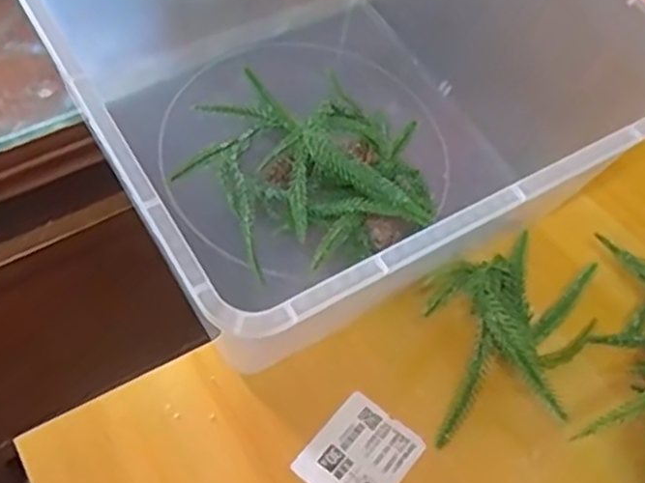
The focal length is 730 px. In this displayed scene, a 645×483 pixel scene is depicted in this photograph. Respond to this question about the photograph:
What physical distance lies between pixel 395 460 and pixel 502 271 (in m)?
0.130

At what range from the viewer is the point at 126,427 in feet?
1.245

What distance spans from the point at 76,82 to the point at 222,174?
151mm

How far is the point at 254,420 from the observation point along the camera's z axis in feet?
1.299

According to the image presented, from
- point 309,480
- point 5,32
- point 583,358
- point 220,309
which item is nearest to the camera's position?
point 220,309

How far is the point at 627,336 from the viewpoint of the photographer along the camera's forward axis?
436mm

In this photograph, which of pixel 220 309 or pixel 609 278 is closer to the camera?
pixel 220 309

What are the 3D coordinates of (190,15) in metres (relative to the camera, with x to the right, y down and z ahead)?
(-0.095, -0.162, 0.520)

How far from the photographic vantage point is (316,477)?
1.244 feet

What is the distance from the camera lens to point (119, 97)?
1.612 ft

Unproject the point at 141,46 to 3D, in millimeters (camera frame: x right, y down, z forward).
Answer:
(-128, -138, 512)

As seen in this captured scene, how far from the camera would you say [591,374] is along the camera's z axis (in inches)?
16.66

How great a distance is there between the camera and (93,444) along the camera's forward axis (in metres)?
0.369

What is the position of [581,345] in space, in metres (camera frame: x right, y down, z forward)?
(0.152, 0.061, 0.434)

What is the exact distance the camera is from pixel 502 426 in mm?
402

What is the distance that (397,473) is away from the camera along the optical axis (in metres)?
0.382

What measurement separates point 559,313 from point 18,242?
42.3 centimetres

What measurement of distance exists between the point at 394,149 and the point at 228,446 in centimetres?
20.9

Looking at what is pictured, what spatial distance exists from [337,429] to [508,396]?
9.9 centimetres

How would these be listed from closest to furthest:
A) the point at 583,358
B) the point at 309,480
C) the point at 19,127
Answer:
the point at 309,480, the point at 583,358, the point at 19,127

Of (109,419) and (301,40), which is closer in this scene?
(109,419)

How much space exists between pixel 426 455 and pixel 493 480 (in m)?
0.036

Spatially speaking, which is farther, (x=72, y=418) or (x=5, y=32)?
(x=5, y=32)
